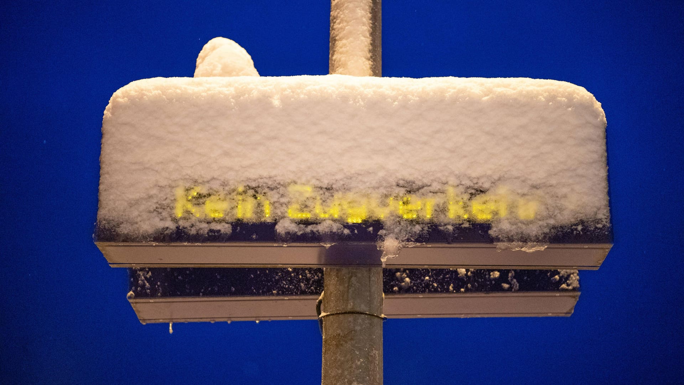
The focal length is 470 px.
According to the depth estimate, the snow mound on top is 119.7cm from the camera.
